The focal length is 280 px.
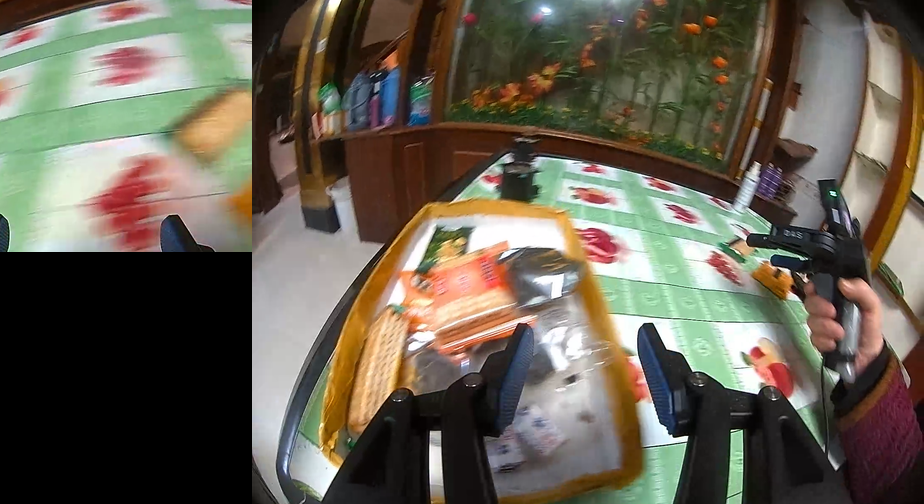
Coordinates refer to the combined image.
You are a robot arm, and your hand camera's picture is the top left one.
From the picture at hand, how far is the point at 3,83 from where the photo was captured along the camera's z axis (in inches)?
14.89

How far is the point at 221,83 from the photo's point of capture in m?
0.277

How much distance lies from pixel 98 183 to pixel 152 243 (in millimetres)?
67

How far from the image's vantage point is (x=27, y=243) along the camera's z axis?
0.186 meters

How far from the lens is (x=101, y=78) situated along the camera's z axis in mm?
326

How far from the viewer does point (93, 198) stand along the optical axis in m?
0.206

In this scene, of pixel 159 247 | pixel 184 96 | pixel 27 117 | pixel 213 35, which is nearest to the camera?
pixel 159 247

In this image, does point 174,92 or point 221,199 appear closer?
point 221,199

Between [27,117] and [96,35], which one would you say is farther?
[96,35]

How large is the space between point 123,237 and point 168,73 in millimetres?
191

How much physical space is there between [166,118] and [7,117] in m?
0.185

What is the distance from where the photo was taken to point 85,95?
30.6cm

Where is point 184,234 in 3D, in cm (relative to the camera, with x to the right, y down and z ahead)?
(2.3, 4.0, 9.8)

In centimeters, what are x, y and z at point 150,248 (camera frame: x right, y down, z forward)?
(1.8, 7.9, 16.9)

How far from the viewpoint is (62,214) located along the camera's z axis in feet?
0.656

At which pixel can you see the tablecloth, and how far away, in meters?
[52,122], 0.283 meters

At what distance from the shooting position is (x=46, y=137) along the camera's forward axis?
0.269 metres

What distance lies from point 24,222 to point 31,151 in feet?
0.258
